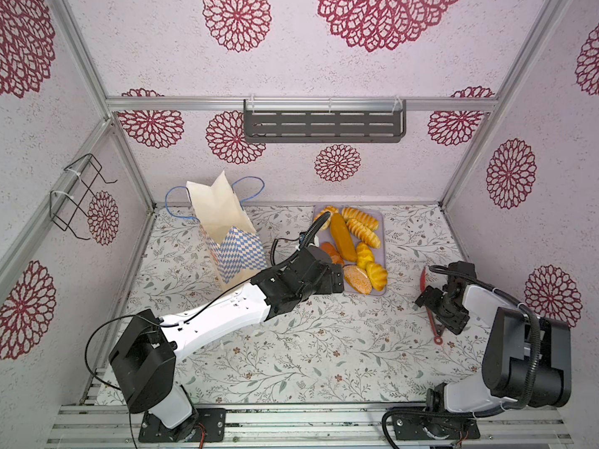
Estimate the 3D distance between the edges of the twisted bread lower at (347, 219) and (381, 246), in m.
0.15
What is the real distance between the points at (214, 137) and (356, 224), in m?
0.57
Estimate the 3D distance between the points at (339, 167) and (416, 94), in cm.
34.1
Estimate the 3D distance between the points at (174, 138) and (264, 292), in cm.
73.6
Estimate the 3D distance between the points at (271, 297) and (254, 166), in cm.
70.4
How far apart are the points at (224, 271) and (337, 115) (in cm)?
57.9
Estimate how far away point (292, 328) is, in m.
0.92
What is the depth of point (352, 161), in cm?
114.6
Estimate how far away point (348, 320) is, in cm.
93.3
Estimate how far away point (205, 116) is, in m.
1.00
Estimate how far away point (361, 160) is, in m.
1.14
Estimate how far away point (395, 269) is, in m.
1.05
